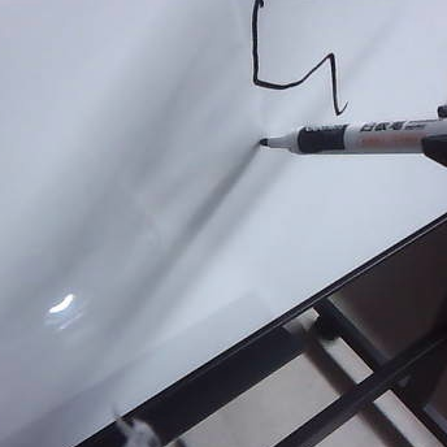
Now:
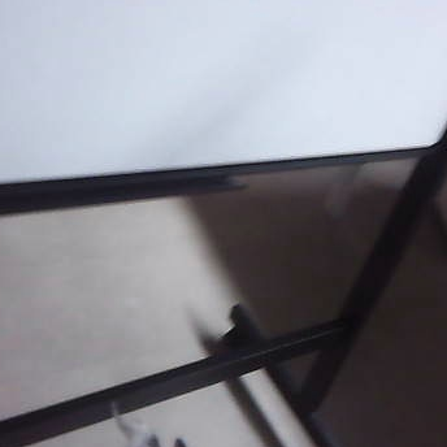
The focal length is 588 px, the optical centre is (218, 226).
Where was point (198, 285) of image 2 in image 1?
hidden
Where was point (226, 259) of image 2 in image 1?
hidden
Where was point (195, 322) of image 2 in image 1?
hidden
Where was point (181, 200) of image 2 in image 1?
hidden
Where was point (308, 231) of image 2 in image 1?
hidden
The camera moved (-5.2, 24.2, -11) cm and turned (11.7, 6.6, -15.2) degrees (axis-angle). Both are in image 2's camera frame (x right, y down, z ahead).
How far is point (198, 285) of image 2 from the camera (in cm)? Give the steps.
In image 1: hidden, so can't triangulate
Depth by eye ~ 145.8 cm
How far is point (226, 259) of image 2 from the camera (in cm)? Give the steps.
In image 1: hidden, so can't triangulate
Depth by eye ~ 155.5 cm
